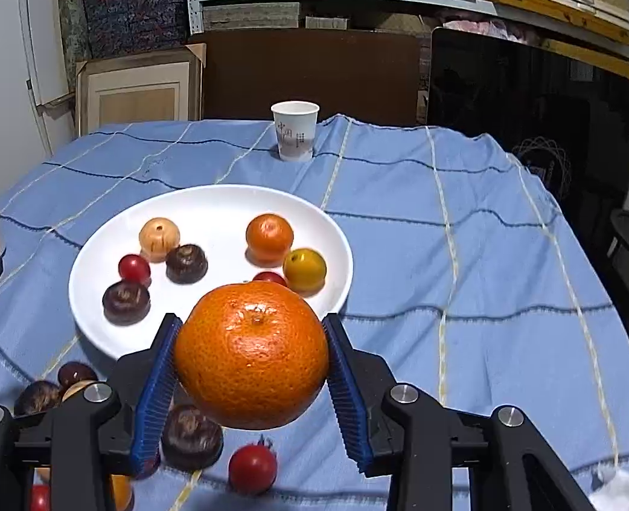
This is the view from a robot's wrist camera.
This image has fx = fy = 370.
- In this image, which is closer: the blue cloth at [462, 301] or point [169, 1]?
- The blue cloth at [462, 301].
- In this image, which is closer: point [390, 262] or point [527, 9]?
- Point [390, 262].
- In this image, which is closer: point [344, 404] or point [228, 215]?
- Point [344, 404].
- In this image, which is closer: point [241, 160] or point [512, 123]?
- Point [241, 160].
